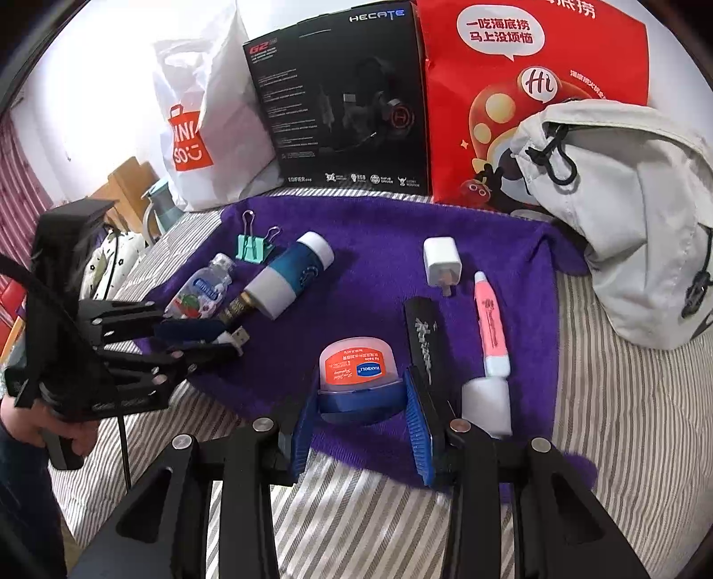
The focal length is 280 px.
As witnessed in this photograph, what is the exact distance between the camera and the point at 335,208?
26.3 centimetres

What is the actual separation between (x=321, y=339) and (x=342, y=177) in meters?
0.228

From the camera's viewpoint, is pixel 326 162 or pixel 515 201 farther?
pixel 326 162

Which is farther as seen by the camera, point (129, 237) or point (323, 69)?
point (129, 237)

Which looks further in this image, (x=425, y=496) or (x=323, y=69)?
(x=323, y=69)

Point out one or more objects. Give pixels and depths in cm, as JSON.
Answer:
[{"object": "striped bed", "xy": [400, 526], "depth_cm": 11.5}, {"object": "balm tub", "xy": [356, 370], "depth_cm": 10.8}]

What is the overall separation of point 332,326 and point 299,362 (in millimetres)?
37

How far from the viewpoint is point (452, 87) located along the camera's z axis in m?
0.179

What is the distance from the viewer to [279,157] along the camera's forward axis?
33.3 centimetres

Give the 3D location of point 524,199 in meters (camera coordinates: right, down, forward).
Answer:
(0.166, -0.105, 0.230)

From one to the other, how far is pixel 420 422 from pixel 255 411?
13.2cm

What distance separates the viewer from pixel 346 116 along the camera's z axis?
255mm

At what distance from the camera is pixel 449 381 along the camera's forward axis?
157 mm

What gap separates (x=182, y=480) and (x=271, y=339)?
0.532ft

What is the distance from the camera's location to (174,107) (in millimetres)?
229

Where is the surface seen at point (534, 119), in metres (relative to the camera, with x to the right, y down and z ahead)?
(0.128, -0.136, 0.140)

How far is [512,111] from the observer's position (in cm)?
16.7

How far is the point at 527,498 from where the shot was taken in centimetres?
5.0
